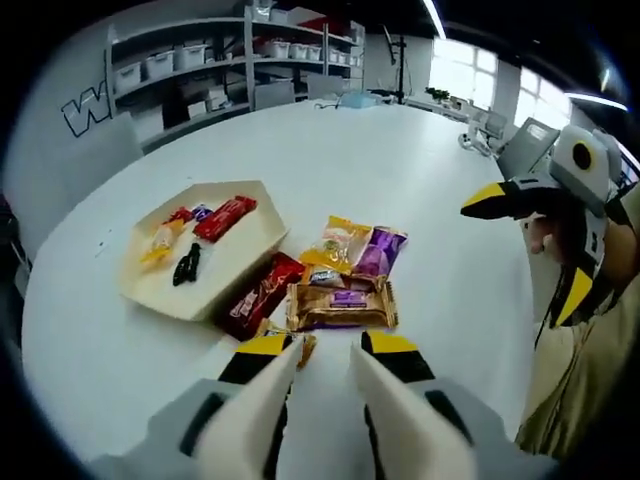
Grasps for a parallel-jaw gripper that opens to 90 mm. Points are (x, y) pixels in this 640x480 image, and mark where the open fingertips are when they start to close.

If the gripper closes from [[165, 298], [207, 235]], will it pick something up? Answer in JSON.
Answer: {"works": false, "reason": "blocked"}

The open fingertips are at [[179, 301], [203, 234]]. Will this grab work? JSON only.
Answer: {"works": false, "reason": "blocked"}

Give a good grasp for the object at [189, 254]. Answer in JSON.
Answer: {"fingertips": [[173, 268], [207, 266]]}

